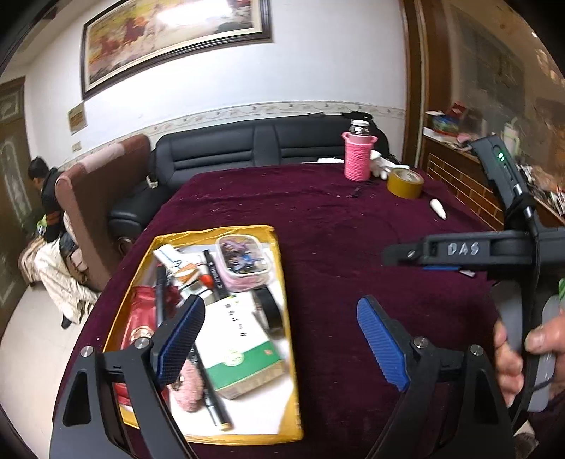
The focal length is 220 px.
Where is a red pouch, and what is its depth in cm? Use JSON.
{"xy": [142, 322], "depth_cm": 21.4}
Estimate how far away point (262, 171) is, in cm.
71.6
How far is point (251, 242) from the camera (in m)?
0.35
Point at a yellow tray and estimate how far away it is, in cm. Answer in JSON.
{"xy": [189, 239], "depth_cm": 36.6}
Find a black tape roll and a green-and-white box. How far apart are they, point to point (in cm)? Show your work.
Black tape roll: pixel (269, 317), depth ≈ 21.3 cm
Green-and-white box: pixel (240, 359), depth ≈ 17.6 cm
Offset in the image plane ≈ 3.9 cm
Depth offset = 21.3 − 17.6 = 3.7 cm
Total distance = √(offset in the image plane² + depth offset²) = √(3.9² + 3.7²) = 5.4 cm
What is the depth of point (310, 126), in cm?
144.3
